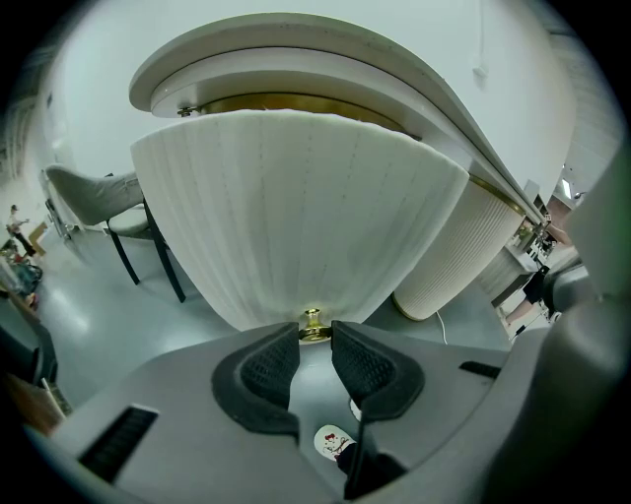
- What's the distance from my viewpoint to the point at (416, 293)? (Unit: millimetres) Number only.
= 628
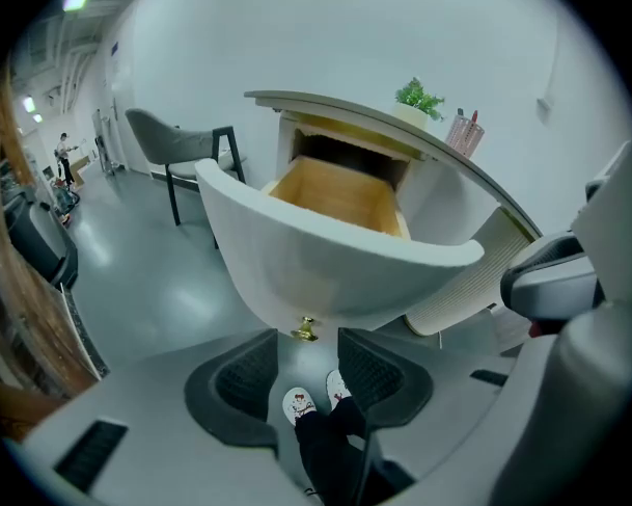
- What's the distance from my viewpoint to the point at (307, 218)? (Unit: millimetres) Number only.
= 68
